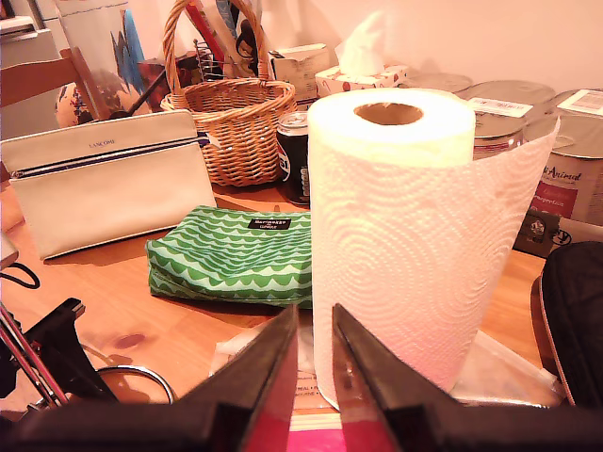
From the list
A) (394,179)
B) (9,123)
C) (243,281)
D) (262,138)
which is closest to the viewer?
(394,179)

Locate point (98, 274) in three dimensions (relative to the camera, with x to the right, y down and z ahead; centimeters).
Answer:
(-24.5, 5.4, 50.1)

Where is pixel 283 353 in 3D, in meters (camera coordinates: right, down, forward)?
(-0.006, 0.029, 0.099)

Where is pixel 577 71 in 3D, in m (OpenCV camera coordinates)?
(0.338, -0.198, 0.537)

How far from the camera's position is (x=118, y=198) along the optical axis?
53.7cm

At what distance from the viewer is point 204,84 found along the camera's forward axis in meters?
0.716

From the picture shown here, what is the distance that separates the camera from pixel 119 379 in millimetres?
371

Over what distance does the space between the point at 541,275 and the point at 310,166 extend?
0.265 m

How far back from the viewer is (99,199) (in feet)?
1.740

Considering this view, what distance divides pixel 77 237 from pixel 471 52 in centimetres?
58.4

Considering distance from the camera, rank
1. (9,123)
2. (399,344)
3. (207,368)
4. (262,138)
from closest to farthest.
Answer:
(399,344) < (207,368) < (262,138) < (9,123)

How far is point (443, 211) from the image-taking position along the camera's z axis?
0.198 meters

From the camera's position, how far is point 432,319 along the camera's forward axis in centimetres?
24.3

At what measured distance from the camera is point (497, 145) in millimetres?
437

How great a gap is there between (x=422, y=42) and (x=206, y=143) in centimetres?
35.9

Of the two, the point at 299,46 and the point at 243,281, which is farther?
the point at 299,46

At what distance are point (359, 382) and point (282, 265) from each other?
31.3cm

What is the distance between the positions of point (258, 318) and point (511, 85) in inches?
17.10

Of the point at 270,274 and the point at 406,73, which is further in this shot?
the point at 406,73

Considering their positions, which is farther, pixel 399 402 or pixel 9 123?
pixel 9 123

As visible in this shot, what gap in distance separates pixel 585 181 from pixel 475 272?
23.5 centimetres

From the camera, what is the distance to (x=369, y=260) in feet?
0.739

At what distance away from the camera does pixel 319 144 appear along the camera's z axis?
221 millimetres
